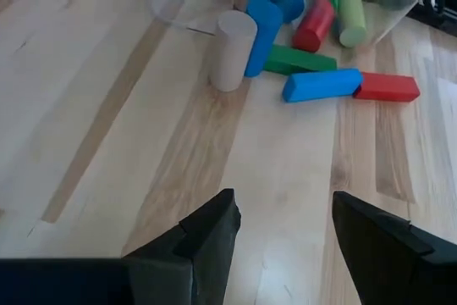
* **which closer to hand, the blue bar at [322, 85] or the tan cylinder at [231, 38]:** tan cylinder
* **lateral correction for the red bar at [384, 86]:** right
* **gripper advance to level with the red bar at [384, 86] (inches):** 7.5
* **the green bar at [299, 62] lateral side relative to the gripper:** right
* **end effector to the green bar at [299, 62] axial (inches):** 7.2
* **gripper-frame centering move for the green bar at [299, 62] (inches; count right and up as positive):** 1.0, 1.8
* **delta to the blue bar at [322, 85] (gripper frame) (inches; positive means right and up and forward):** 1.8, 1.1, 6.3
